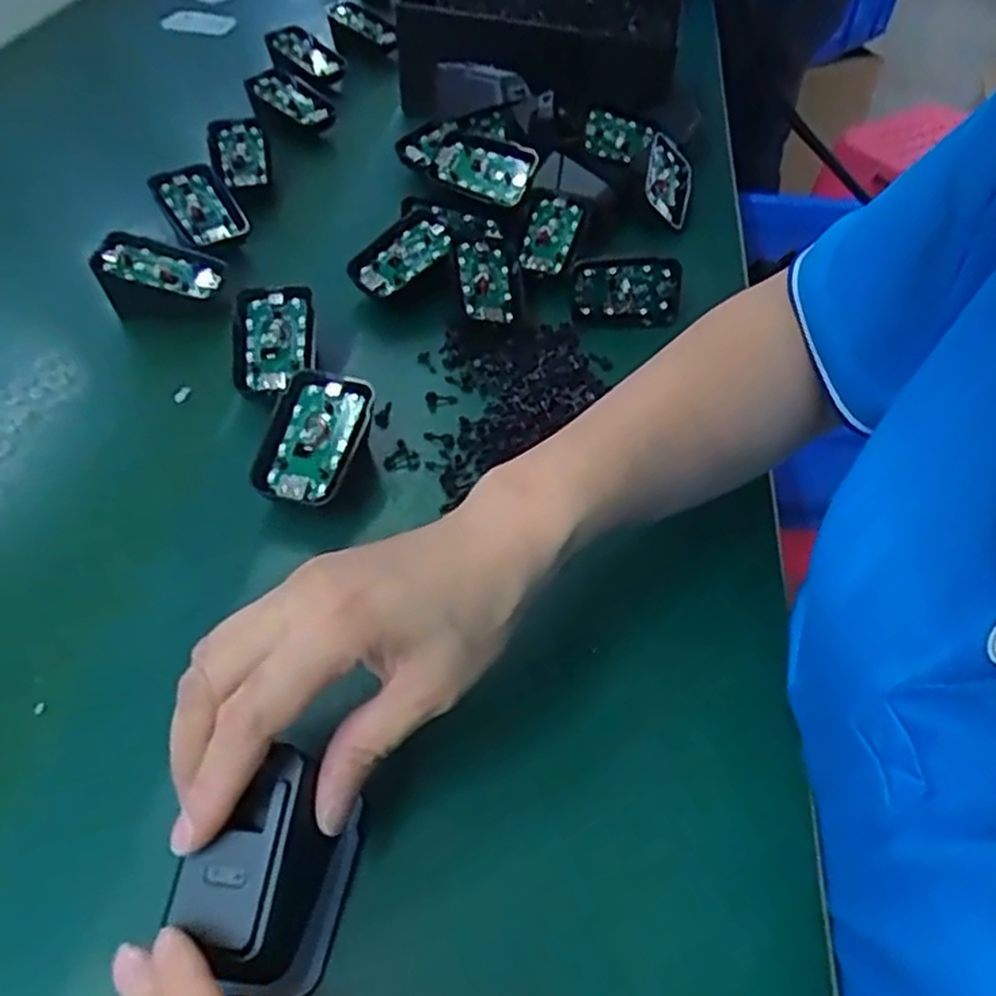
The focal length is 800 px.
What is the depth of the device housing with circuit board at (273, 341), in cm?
43.9
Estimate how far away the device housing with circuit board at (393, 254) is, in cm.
50.6
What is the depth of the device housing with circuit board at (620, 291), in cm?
50.9
